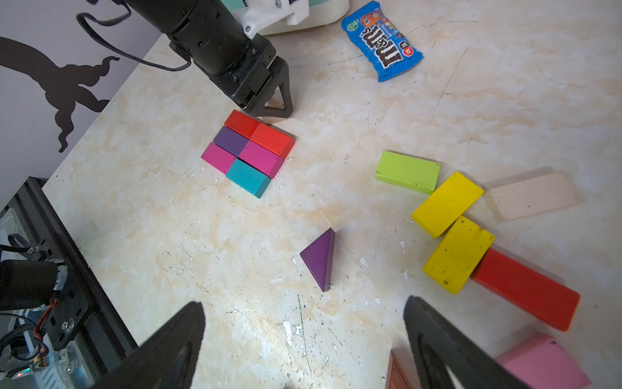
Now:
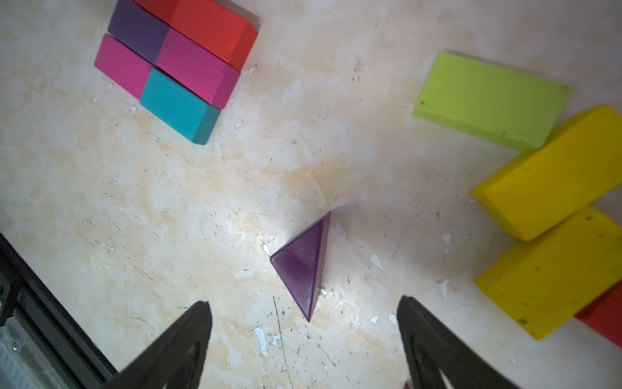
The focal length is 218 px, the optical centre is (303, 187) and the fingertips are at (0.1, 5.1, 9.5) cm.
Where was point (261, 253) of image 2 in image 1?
[290, 263]
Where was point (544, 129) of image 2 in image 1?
[433, 181]
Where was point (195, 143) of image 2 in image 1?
[255, 197]
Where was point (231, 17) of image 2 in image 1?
[282, 135]
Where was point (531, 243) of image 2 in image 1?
[440, 237]
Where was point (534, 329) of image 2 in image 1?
[453, 288]
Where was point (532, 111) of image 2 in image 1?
[426, 174]
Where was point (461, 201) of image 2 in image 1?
[406, 222]
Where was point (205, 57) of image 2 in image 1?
[267, 153]
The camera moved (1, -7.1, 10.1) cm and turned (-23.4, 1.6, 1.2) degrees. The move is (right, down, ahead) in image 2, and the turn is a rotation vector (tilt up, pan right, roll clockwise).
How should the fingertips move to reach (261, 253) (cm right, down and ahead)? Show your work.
In image 1: (290, 263)
Lens distortion: small
Without the rotation = (290, 263) rotated by (23.4, -1.6, -1.2) degrees = (285, 171)
Disparity in y = 171 − 253 = -82 px
Pixels from centre = 171 − 187 = -16 px
Depth = (focal length × move down − pixels from centre × move ahead) / disparity = (218 × (-7.1) − (-16) × 10.1) / (-82) = (-1547.8 − (-161.6)) / (-82) = -1386.2 / (-82) = 16.9 cm
Right of the camera ≈ -3.3 cm
Down from the camera ≈ 4.8 cm
Offset = (right, down, depth) − fingertips = (-3.3, 4.8, 16.9) − (0.1, 5.1, 9.5) = (-3.4, -0.3, 7.4) cm
Would the fingertips close on that exact spot? no
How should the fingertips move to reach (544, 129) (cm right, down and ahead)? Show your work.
In image 1: (433, 181)
Lens distortion: small
Without the rotation = (433, 181) rotated by (23.4, -1.6, -1.2) degrees = (437, 83)
Disparity in x = 437 − 544 = -107 px
Pixels from centre = 437 − 303 = 134 px
Depth = (focal length × move right − pixels from centre × move ahead) / disparity = (218 × 1 − 134 × 10.1) / (-107) = (218 − 1353.4) / (-107) = -1135.4 / (-107) = 10.6 cm
Right of the camera ≈ 11.8 cm
Down from the camera ≈ -2.6 cm
Offset = (right, down, depth) − fingertips = (11.8, -2.6, 10.6) − (0.1, 5.1, 9.5) = (11.7, -7.7, 1.1) cm
Would the fingertips close on that exact spot? no
